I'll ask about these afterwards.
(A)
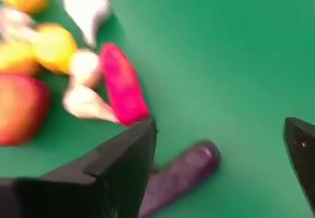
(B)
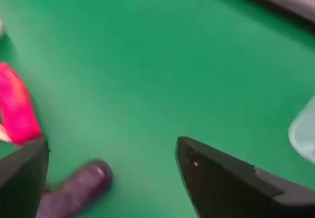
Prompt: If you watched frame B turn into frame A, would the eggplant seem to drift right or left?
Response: right

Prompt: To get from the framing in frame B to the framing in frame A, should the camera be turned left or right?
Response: left

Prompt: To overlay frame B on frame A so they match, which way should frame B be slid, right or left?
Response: right

